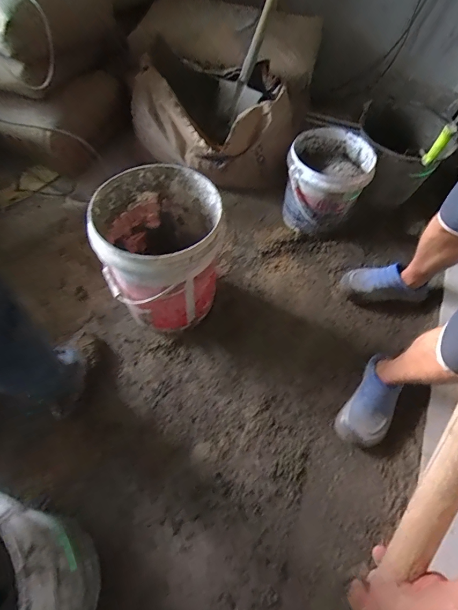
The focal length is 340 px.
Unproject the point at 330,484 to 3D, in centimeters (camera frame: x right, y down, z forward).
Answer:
(23.4, 41.3, 78.9)

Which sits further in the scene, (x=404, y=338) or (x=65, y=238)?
(x=65, y=238)

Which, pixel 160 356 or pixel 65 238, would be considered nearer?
pixel 160 356

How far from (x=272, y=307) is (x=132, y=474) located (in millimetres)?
583

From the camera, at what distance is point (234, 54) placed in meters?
1.208

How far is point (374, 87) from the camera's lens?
146.5cm

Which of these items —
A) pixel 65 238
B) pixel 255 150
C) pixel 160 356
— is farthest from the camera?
pixel 65 238

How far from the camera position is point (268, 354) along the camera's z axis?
95.3 centimetres

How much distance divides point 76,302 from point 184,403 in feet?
1.455

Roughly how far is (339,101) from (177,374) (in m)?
1.295

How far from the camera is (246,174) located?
1249mm

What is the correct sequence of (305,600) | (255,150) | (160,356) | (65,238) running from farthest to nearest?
1. (65,238)
2. (255,150)
3. (160,356)
4. (305,600)

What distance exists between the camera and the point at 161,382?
35.44 inches

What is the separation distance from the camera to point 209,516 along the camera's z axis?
746mm

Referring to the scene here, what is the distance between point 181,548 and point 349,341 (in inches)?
26.14

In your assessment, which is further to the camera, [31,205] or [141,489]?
[31,205]

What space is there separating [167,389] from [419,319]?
2.479 ft

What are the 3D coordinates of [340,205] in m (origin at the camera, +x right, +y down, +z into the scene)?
(0.348, -0.313, 1.071)

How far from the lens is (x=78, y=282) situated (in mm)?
1022

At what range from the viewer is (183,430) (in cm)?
84.0

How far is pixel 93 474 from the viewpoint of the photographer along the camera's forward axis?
0.781 meters

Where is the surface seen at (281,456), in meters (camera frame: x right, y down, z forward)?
(0.125, 0.360, 0.812)

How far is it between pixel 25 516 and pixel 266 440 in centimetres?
51.9
